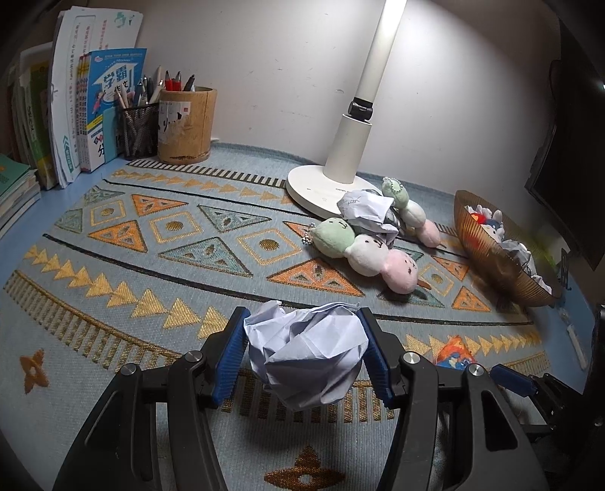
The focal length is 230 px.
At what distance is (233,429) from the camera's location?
3.84 inches

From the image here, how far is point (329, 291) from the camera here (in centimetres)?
19.4

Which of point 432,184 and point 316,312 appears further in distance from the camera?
point 432,184

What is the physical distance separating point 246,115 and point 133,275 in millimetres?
321

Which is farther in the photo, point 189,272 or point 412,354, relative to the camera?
point 189,272

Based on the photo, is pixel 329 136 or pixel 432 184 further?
pixel 432 184

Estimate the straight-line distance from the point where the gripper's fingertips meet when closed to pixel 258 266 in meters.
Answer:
0.078

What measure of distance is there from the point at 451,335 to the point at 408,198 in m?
0.171

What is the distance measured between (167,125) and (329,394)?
0.371 m

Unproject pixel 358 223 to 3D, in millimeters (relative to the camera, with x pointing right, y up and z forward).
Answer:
(56, 28, 217)

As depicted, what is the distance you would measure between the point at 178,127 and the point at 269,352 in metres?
0.332

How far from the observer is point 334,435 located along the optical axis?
0.106 m

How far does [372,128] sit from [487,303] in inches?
13.00

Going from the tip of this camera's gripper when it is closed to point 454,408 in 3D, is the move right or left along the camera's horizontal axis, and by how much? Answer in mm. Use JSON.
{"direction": "right", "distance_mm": 54}

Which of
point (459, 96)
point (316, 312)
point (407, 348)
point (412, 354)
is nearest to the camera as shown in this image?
point (412, 354)

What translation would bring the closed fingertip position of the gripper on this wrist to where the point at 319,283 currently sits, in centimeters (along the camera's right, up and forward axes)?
(1.7, 0.8, 6.8)

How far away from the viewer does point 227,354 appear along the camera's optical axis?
0.255 feet

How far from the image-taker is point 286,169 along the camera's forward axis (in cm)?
36.6

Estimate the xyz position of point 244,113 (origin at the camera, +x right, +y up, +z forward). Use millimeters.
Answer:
(-95, 238, 342)

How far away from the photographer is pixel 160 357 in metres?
0.116

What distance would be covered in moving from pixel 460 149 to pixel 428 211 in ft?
0.494

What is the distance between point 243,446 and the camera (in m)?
0.091

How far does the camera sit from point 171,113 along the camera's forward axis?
0.253m

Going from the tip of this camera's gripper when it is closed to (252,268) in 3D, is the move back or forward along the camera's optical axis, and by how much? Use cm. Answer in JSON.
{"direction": "forward", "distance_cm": 6.2}

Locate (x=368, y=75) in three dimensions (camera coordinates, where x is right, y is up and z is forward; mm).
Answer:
(91, 237, 236)

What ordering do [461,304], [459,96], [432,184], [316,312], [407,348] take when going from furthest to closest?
[432,184], [459,96], [461,304], [407,348], [316,312]

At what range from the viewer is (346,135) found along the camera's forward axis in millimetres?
291
